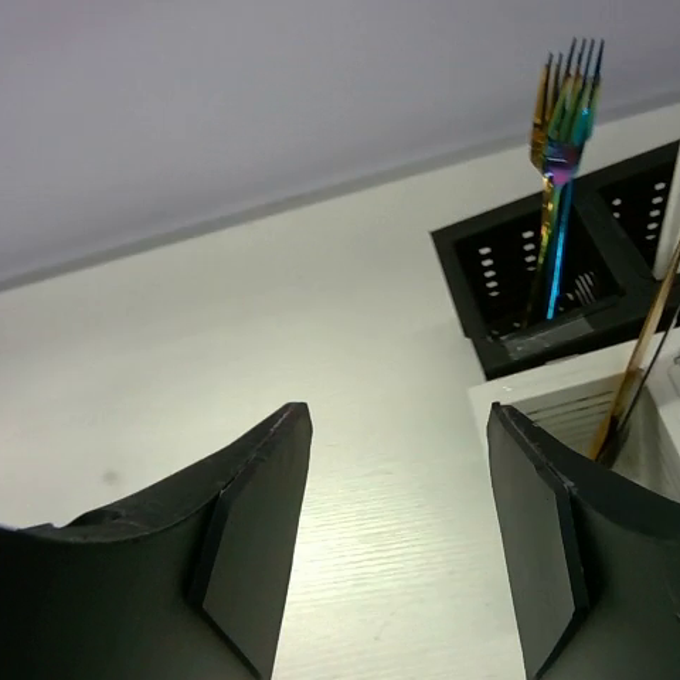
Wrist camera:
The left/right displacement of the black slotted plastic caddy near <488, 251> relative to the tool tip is 2.3 in right.
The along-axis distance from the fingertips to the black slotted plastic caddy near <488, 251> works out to 7.6 in.
